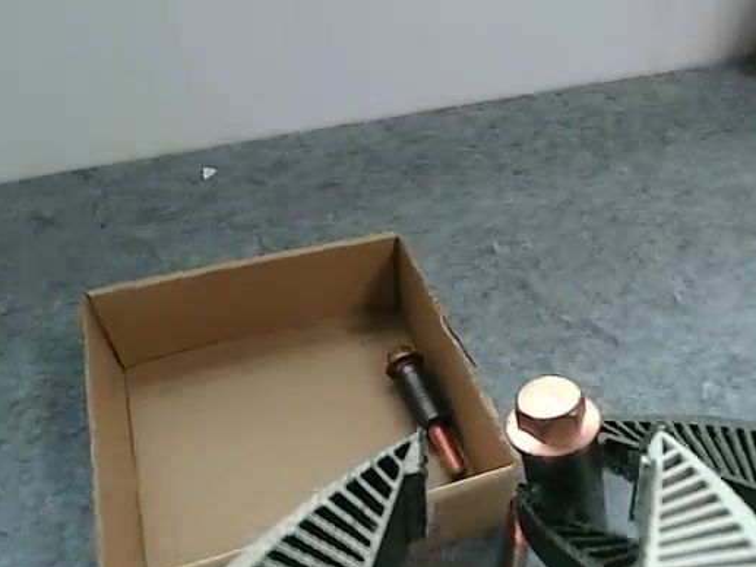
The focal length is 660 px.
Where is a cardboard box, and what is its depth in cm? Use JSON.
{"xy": [240, 390], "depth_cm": 33.3}
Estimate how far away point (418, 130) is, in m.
0.498
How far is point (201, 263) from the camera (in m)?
0.392
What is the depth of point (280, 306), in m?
0.345
